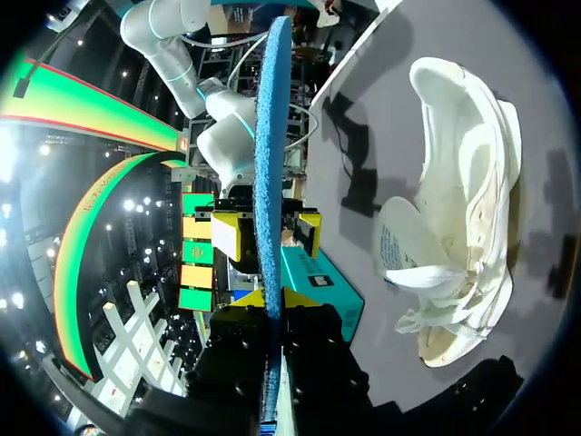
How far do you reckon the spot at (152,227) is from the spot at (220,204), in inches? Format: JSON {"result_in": 274.9}
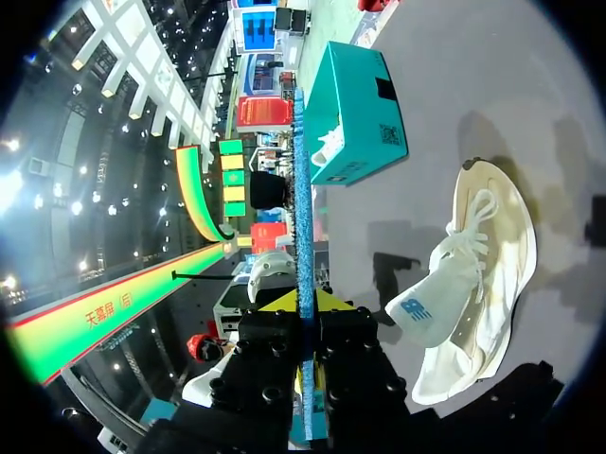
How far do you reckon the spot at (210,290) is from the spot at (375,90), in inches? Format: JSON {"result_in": 303.6}
